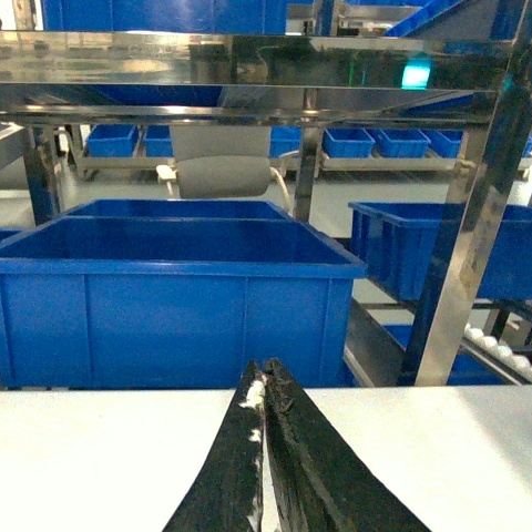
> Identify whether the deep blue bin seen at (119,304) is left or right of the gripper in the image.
Left
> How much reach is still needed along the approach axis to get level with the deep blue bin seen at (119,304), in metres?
0.358 metres
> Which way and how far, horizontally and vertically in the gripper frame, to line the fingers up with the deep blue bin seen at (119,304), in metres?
Left by 0.127 metres / down by 0.227 metres
